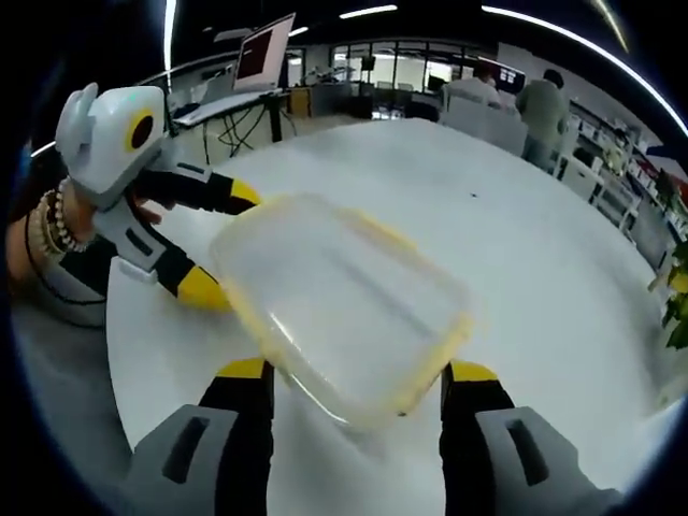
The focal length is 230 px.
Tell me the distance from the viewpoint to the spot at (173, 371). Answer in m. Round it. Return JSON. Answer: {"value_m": 0.14}
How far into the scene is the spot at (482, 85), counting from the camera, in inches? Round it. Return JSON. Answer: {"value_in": 54}
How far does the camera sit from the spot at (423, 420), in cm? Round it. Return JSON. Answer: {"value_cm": 13}
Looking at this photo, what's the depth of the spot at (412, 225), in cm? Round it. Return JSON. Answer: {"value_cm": 29}
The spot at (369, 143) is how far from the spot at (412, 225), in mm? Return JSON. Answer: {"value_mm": 352}
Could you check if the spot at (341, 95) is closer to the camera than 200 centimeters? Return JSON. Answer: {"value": false}
